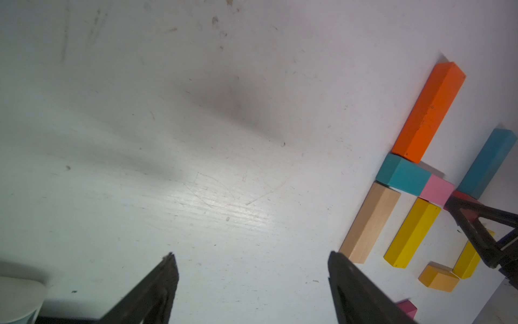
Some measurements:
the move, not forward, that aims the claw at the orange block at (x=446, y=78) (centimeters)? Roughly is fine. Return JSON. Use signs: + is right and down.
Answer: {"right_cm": 17, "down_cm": -8}
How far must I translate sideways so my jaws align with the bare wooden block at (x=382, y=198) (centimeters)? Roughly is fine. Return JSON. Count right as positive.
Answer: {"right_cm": 13}
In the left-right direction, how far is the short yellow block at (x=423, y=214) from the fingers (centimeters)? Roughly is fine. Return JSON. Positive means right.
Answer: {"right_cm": 21}
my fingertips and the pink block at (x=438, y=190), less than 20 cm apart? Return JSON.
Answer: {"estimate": false}
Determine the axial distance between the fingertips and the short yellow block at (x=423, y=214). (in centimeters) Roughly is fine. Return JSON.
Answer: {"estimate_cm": 11}
